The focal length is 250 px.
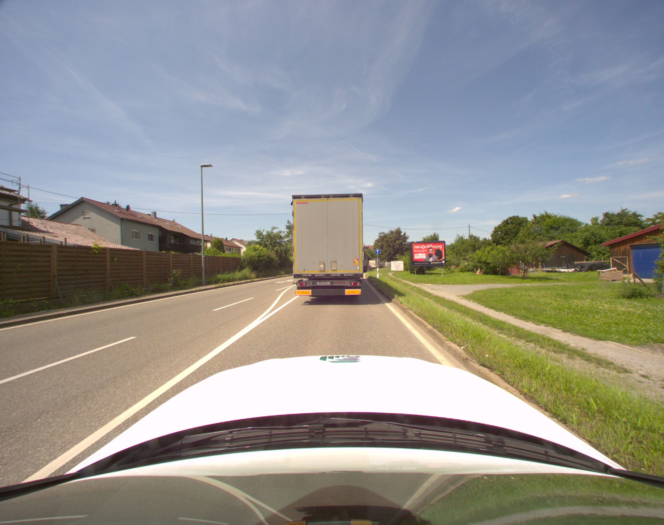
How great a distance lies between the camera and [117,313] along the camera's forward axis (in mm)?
7839

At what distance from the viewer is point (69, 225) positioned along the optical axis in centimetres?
2582

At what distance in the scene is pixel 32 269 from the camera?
7848mm

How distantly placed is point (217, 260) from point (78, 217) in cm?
2667

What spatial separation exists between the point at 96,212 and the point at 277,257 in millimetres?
23352

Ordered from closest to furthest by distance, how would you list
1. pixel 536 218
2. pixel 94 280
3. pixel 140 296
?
pixel 94 280
pixel 140 296
pixel 536 218

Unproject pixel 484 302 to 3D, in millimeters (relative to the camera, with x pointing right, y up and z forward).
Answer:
(6534, -1818, 11007)

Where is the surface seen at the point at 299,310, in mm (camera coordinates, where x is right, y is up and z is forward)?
(-1220, -1587, 8150)

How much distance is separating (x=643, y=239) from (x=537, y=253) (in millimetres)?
10474

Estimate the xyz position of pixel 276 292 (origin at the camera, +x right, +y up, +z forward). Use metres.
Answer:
(-3.24, -1.65, 13.27)

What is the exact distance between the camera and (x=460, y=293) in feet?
49.3

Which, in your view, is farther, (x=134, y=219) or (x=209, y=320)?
(x=134, y=219)

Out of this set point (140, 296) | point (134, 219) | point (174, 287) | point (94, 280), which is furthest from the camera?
point (134, 219)

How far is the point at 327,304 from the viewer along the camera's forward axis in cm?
909

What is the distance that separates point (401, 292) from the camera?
10.6 meters

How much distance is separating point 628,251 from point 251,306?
3550 centimetres

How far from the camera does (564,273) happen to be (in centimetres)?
2876

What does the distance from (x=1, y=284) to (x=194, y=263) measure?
936cm

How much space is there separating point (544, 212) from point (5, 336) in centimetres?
7059

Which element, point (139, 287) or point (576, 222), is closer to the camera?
point (139, 287)

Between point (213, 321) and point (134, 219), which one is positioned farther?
point (134, 219)

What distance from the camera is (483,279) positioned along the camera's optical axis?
2348 cm

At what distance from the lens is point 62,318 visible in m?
7.25
